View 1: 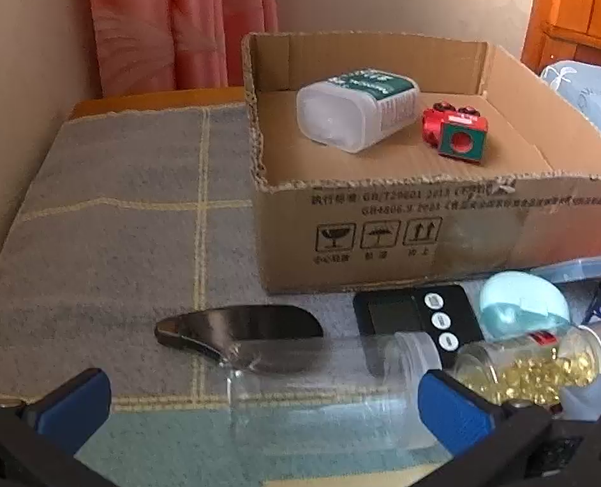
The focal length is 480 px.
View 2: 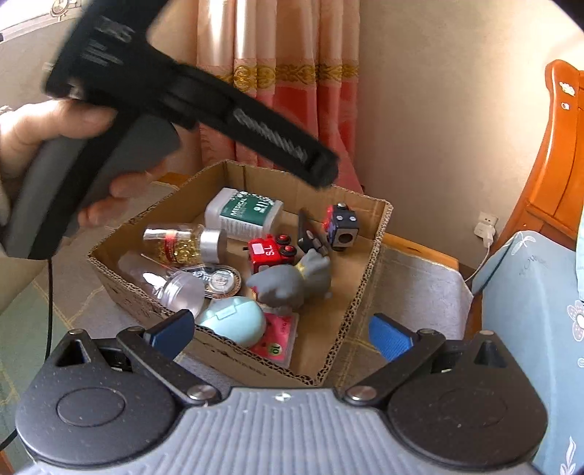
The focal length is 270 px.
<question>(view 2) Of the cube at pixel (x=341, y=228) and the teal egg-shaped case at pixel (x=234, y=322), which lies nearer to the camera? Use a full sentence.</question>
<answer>Between the cube at pixel (x=341, y=228) and the teal egg-shaped case at pixel (x=234, y=322), the lens is nearest to the teal egg-shaped case.</answer>
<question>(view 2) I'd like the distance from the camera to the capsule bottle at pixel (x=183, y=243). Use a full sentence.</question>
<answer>The camera is separated from the capsule bottle at pixel (x=183, y=243) by 28.0 centimeters.</answer>
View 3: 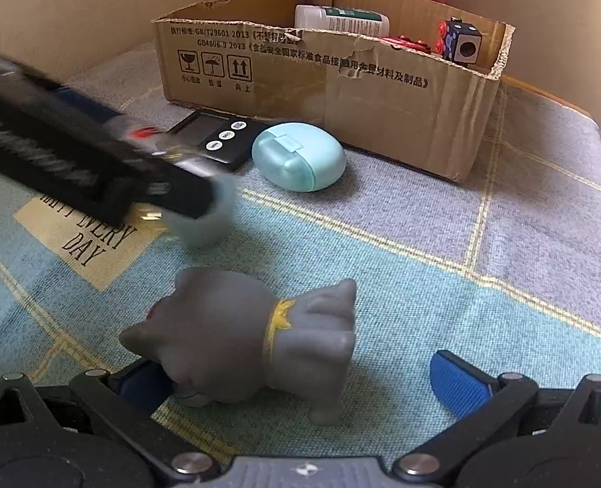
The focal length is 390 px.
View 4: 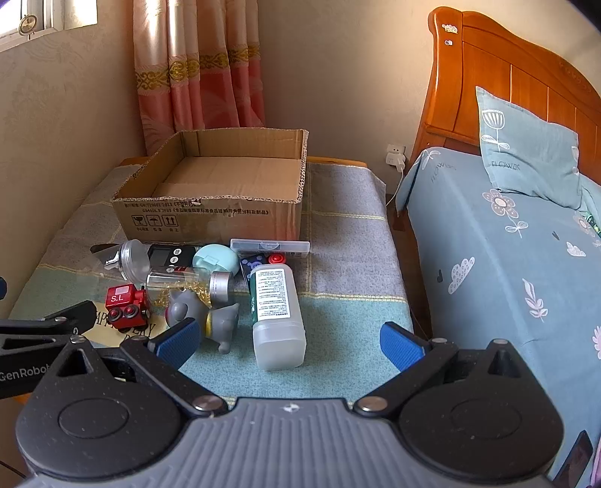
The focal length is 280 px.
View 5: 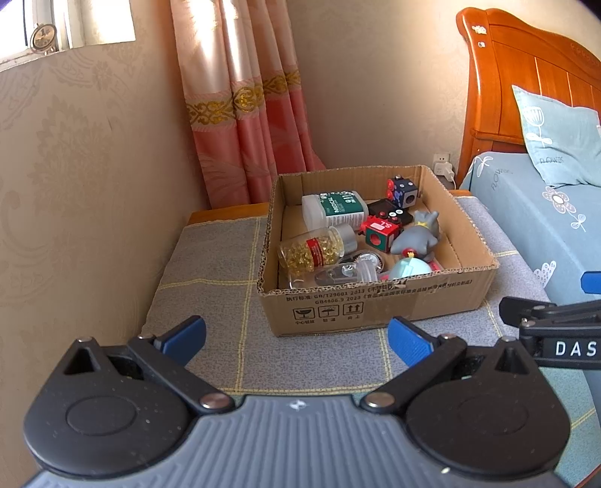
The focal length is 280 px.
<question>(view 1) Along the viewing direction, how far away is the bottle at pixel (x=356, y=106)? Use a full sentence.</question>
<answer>The estimated depth of the bottle at pixel (x=356, y=106) from the camera is 32.9 centimeters.</answer>
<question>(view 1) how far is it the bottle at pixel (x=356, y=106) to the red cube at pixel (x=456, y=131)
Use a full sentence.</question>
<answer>The real-world distance between the bottle at pixel (x=356, y=106) and the red cube at pixel (x=456, y=131) is approximately 8.0 centimeters.</answer>
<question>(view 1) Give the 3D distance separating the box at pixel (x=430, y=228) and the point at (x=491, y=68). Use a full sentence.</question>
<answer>The segment joining the box at pixel (x=430, y=228) and the point at (x=491, y=68) has a length of 28.9 centimeters.</answer>
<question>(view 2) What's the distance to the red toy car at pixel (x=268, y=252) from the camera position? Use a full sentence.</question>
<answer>The camera is separated from the red toy car at pixel (x=268, y=252) by 28.4 centimeters.</answer>
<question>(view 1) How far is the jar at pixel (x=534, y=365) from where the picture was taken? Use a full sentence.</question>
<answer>Along the camera's viewing axis, the jar at pixel (x=534, y=365) is 19.7 centimeters out.</answer>
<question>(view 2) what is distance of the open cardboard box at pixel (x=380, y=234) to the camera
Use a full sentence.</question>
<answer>From where the picture was taken, the open cardboard box at pixel (x=380, y=234) is about 27.0 centimeters away.</answer>
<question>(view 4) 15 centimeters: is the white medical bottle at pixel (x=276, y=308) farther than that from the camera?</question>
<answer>yes</answer>
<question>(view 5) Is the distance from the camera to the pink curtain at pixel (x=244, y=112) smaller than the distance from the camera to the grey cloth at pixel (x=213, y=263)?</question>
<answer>no</answer>
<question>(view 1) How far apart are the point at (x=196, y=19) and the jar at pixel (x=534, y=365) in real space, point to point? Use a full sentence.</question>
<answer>Going straight from the point at (x=196, y=19) to the jar at pixel (x=534, y=365) covers 50.3 centimeters.</answer>
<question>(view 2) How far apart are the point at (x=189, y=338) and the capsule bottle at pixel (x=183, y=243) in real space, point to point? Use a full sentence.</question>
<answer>Going straight from the point at (x=189, y=338) to the capsule bottle at pixel (x=183, y=243) covers 18.2 centimeters.</answer>
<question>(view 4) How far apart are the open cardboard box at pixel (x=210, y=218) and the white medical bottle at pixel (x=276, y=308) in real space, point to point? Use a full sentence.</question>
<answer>The estimated distance from the white medical bottle at pixel (x=276, y=308) to the open cardboard box at pixel (x=210, y=218) is 15.8 centimeters.</answer>
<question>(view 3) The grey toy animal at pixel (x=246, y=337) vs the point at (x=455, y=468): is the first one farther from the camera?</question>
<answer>yes</answer>
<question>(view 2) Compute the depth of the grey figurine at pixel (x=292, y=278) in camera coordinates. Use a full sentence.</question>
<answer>The distance between the lens and the grey figurine at pixel (x=292, y=278) is 23.5 centimeters.</answer>
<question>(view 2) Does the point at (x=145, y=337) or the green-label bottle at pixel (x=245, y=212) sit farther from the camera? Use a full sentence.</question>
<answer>Measured from the camera, the farther of the point at (x=145, y=337) and the green-label bottle at pixel (x=245, y=212) is the green-label bottle at pixel (x=245, y=212).</answer>
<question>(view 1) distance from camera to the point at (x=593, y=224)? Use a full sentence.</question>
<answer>The point at (x=593, y=224) appears at a camera distance of 26.8 centimeters.</answer>
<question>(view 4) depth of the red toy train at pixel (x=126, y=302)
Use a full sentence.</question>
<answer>By my estimate, the red toy train at pixel (x=126, y=302) is 26.6 centimeters from the camera.</answer>
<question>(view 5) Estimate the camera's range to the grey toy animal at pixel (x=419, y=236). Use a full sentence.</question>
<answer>The grey toy animal at pixel (x=419, y=236) appears at a camera distance of 30.8 centimeters.</answer>
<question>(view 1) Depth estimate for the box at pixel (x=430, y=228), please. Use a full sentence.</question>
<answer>Looking through the camera, the box at pixel (x=430, y=228) is about 25.1 centimeters away.</answer>
